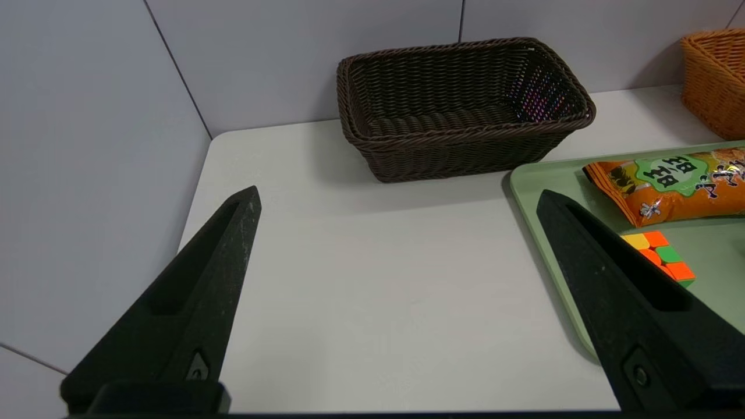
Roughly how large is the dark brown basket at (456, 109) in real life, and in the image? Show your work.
True size ≈ 29.7 cm
Edge pixels: (341, 120), (589, 97)
Size in pixels = √((589 - 341)² + (120 - 97)²) = 249 px
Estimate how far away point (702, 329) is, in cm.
7.1
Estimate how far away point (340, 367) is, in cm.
35.7
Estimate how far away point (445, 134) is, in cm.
42.0
